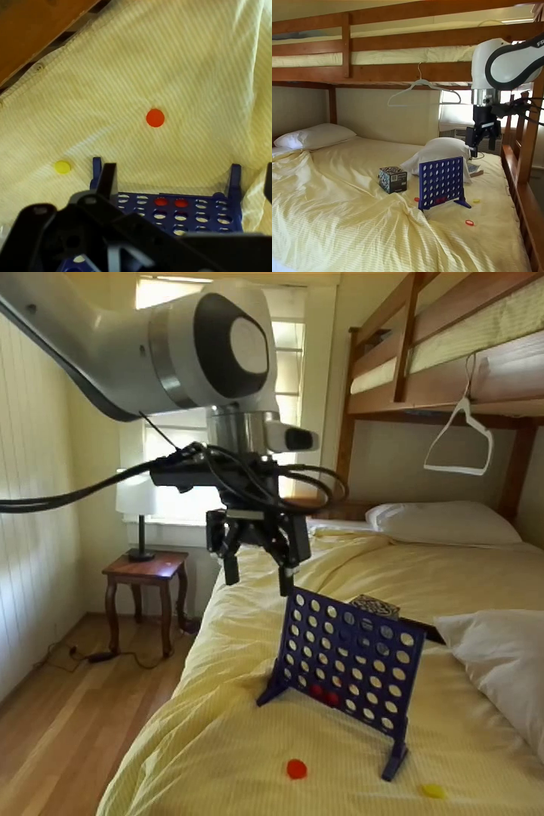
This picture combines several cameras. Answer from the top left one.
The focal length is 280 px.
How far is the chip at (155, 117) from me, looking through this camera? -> about 49 cm
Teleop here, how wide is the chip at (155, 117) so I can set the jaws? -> about 3 cm
